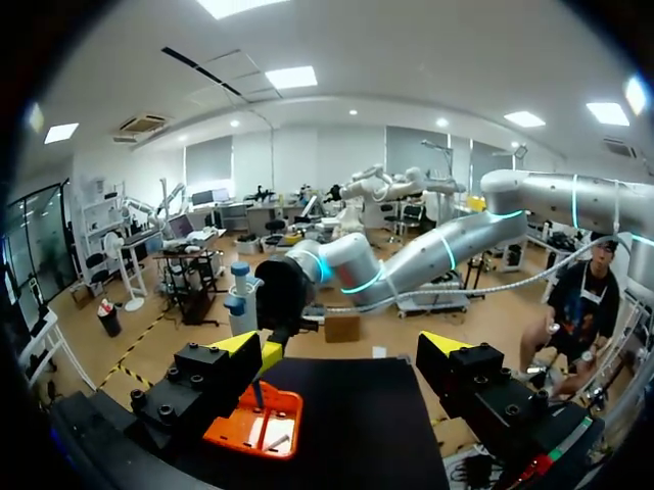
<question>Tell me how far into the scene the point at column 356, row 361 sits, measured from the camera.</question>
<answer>53.2 cm.</answer>
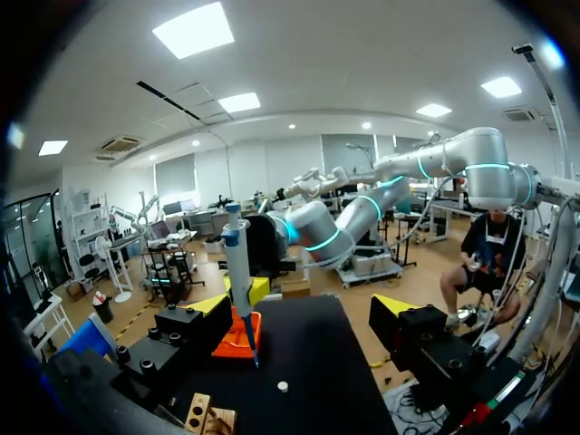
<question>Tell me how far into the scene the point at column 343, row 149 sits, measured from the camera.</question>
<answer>504.7 cm.</answer>
